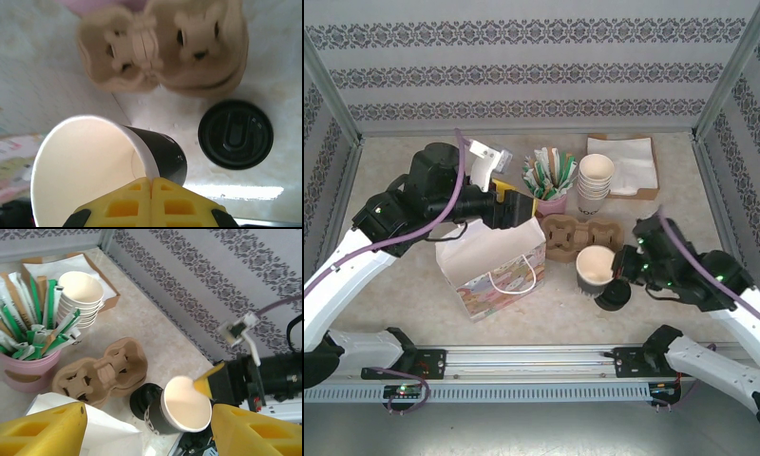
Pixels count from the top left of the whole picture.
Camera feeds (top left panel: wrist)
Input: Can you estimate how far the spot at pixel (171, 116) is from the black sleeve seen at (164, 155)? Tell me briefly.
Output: approx 7.9 in
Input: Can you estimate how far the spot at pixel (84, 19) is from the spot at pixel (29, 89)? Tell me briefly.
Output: approx 4.4 in
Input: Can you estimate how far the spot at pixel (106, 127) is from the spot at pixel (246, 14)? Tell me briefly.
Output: approx 10.6 in
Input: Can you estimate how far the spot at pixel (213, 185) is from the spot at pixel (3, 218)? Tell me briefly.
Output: approx 18.8 in
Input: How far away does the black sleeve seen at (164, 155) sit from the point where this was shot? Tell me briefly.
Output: The depth is 5.0 in.
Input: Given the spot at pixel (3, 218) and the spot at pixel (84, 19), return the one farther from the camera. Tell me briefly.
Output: I think the spot at pixel (3, 218).
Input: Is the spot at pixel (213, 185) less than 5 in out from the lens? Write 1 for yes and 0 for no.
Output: 0
